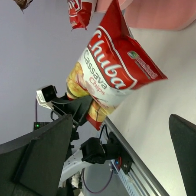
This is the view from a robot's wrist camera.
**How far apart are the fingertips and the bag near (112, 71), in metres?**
My estimate: 0.160 metres.

